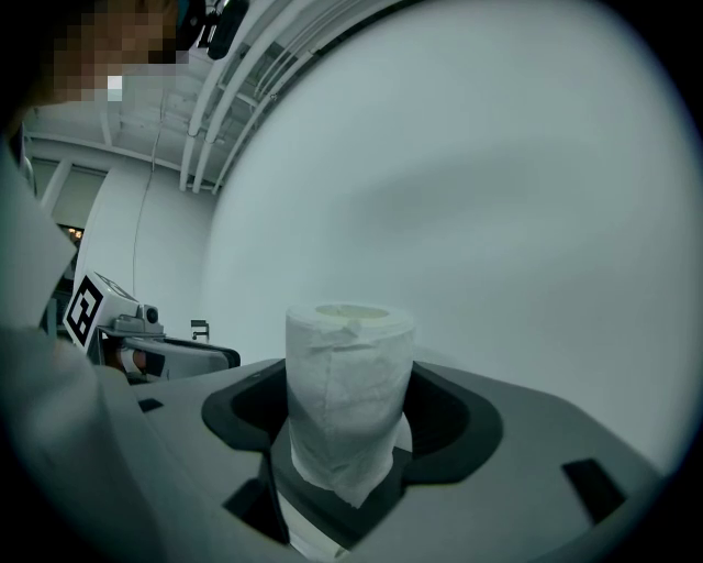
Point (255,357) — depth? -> 301 millimetres
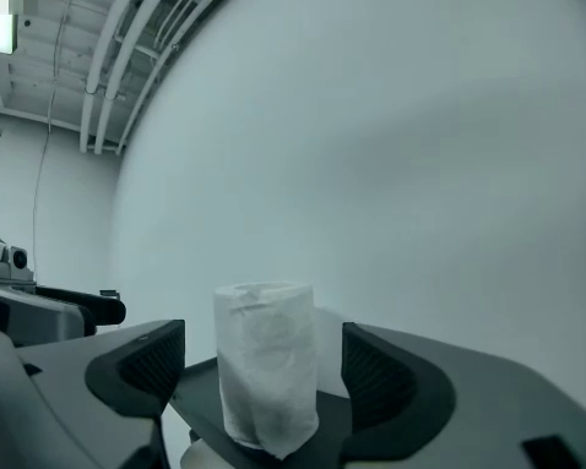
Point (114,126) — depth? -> 1424 millimetres
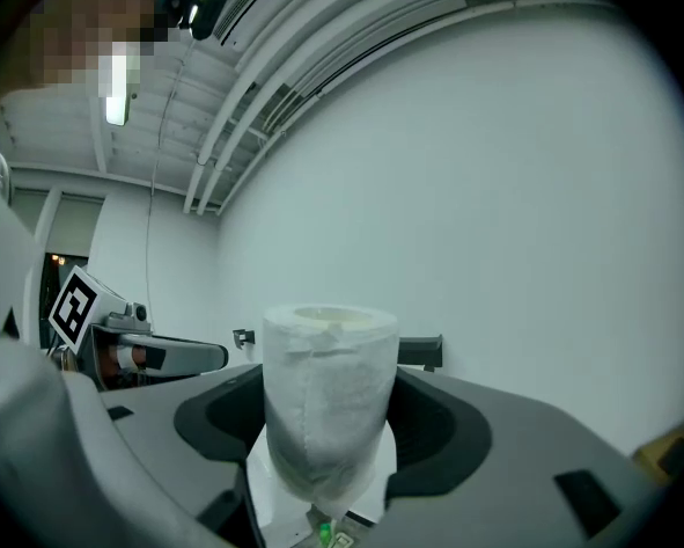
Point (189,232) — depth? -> 1875 millimetres
